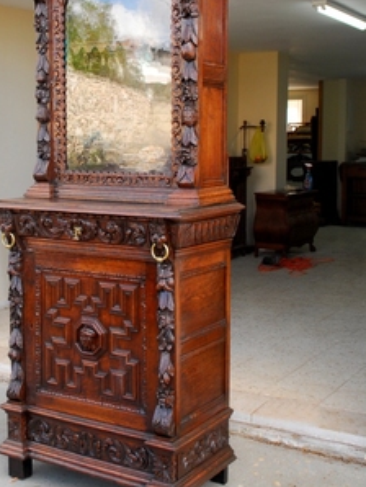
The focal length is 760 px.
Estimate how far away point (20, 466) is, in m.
3.173
